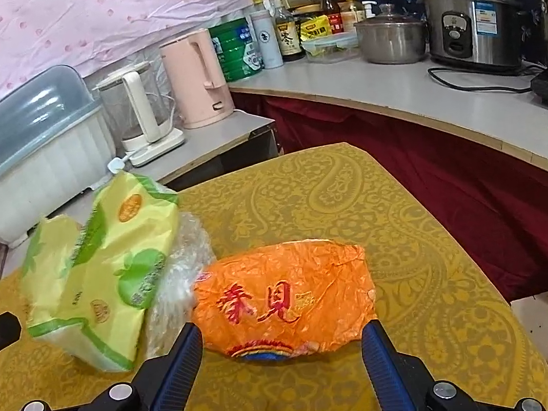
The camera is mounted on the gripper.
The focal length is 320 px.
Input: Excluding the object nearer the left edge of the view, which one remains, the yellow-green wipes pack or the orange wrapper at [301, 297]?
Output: the orange wrapper
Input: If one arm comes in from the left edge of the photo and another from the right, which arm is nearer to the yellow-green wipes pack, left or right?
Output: left
